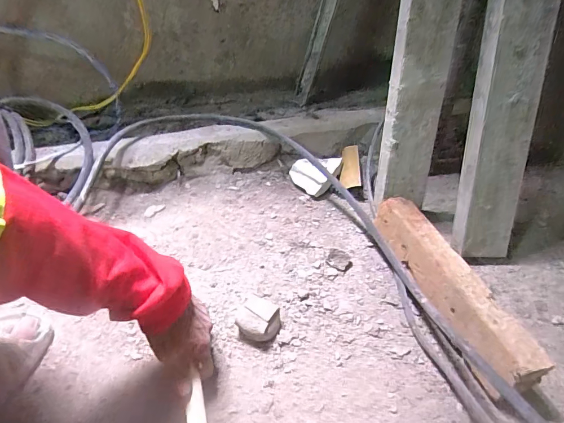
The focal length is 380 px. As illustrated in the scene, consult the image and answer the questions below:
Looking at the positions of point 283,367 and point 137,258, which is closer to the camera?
point 137,258

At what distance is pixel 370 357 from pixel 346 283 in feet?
0.428

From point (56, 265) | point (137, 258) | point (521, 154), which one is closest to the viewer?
point (56, 265)

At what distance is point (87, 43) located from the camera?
93.4 cm

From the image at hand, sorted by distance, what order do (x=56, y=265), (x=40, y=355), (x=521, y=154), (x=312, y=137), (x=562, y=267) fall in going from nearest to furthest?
(x=56, y=265)
(x=40, y=355)
(x=521, y=154)
(x=562, y=267)
(x=312, y=137)

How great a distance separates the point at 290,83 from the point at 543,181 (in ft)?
2.230

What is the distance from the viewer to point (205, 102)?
996mm

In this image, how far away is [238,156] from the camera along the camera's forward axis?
821 millimetres

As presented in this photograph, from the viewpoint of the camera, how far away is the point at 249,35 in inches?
40.00

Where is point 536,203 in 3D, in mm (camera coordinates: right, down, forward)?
(535, -17, 795)

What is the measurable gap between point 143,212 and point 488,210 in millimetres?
636

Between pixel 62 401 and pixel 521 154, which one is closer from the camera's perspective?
pixel 62 401

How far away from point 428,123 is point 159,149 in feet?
1.717

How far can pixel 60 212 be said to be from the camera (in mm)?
330

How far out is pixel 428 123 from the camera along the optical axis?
655 millimetres

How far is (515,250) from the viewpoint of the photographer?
69.9 centimetres

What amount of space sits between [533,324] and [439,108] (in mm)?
370

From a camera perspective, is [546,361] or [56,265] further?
[546,361]

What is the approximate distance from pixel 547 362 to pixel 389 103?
1.476ft

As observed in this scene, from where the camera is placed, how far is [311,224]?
0.726m

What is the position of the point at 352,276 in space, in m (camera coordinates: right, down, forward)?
(0.116, 0.108, 0.627)

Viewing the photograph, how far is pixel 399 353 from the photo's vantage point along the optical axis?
523 millimetres

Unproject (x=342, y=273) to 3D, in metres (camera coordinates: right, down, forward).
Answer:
(0.100, 0.104, 0.629)
